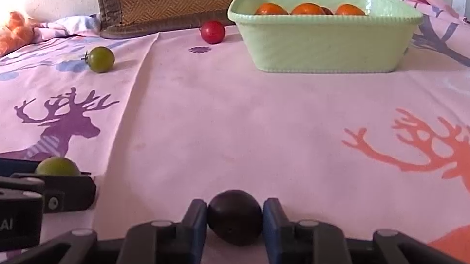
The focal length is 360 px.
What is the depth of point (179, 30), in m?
0.481
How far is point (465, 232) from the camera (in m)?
0.143
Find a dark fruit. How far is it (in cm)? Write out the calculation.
Position in the image: (233, 211)
Endpoints: (234, 189), (234, 244)
Size in pixels = 244 − 189 = 55 px
Actual size ≈ 2.2 cm
Distance = focal length × actual size ÷ size in pixels = 360 × 2.2 ÷ 55 = 14.4 cm
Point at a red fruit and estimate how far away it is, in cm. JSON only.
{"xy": [211, 31], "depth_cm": 39.0}
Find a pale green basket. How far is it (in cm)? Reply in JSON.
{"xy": [371, 42], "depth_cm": 27.2}
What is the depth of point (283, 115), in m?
0.243
